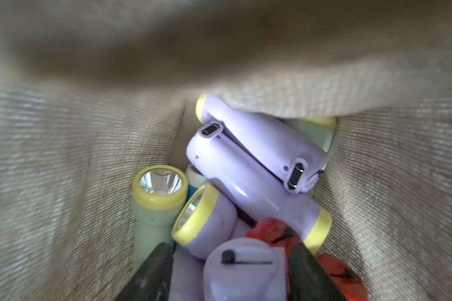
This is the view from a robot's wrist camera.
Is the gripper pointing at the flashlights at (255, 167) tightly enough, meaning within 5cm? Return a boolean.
true
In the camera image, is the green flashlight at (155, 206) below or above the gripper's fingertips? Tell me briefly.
In the camera image, the green flashlight at (155, 206) is above the gripper's fingertips.
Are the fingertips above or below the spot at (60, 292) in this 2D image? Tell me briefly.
In the 2D image, the fingertips are above the spot at (60, 292).
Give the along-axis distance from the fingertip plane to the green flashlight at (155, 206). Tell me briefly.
Something like 6.8cm.
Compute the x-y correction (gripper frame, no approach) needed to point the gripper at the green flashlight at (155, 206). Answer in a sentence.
Shift 6.3cm to the left and 4.1cm down.
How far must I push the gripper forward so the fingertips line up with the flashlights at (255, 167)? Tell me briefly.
7.7cm along the approach axis.
